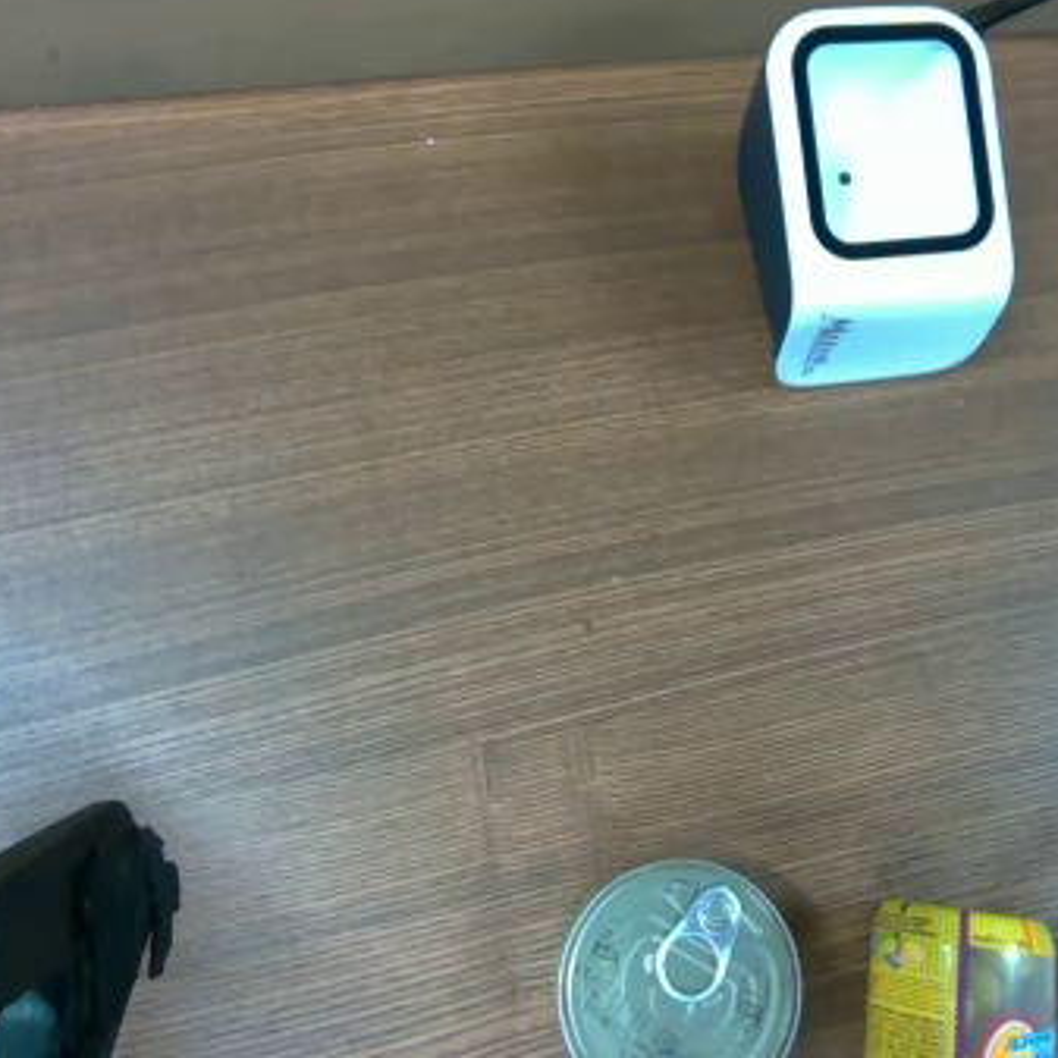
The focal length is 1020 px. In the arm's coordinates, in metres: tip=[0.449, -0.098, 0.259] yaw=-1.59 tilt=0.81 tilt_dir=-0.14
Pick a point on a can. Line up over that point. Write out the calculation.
Can: at (679, 974)
Where the gripper would land: (555, 862)
Gap right in the picture ~ 0.039 m
Gap up in the picture ~ -0.033 m
Picture right, in the arm's axes = (cos(yaw), sin(yaw)) = (cos(-1.59), sin(-1.59)) = (-0.019, -1.000)
Picture up, in the arm's axes = (-sin(yaw), cos(yaw)) = (1.000, -0.019)
Move = gap right * picture right + gap up * picture up = 0.039 * (-0.019, -1.000) + (-0.033) * (1.000, -0.019) = (-0.034, -0.038) m
Target = tip + move = (0.449, -0.098) + (-0.034, -0.038) = (0.415, -0.136) m
Distance to move = sqrt((-0.034)**2 + (-0.038)**2) = 0.051 m
Already lined up (within 0.02 m)? 0.051 >= 0.02, so no
